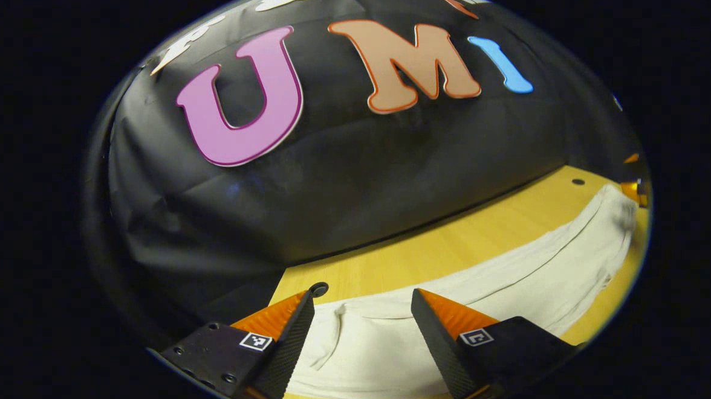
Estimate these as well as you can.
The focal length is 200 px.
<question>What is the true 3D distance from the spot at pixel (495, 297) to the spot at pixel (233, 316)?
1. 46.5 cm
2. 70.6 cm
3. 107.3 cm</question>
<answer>2.</answer>
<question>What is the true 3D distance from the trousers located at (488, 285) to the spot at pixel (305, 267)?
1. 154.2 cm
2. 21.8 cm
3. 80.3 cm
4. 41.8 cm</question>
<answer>4.</answer>
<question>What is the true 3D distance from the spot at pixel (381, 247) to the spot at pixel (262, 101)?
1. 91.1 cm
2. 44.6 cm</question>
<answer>2.</answer>
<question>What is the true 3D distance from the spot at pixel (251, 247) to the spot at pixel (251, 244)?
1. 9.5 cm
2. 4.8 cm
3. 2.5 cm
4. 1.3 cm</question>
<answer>4.</answer>
